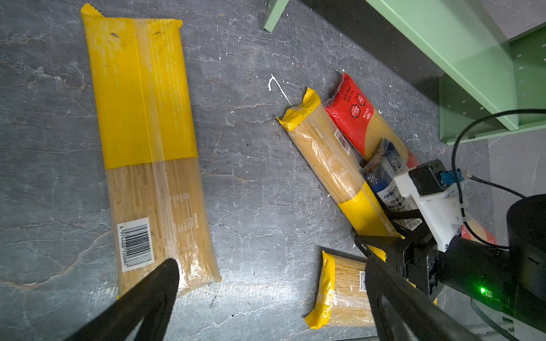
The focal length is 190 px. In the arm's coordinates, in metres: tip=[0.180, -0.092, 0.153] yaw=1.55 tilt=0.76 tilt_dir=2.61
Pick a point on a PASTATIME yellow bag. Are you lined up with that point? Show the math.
PASTATIME yellow bag: pixel (160, 222)
Spot straight below the gripper: (218, 229)
Offset right in the image ≈ -0.058 m
Offset up in the image ≈ 0.014 m
Image right, in the arm's axes = (cos(yaw), sin(yaw)) = (cos(1.55), sin(1.55)) = (0.021, 1.000)
Image up, in the arm's axes = (-sin(yaw), cos(yaw)) = (-1.000, 0.021)
Move = offset right × image right + offset up × image up = -0.058 × (0.021, 1.000) + 0.014 × (-1.000, 0.021) = (-0.015, -0.058) m
Target = tip + move = (0.180, -0.092) + (-0.015, -0.058) = (0.165, -0.150) m
Distance to move = √((-0.015)² + (-0.058)²) = 0.060 m
Lined up (within 0.02 m)? 0.060 ≥ 0.02, so no
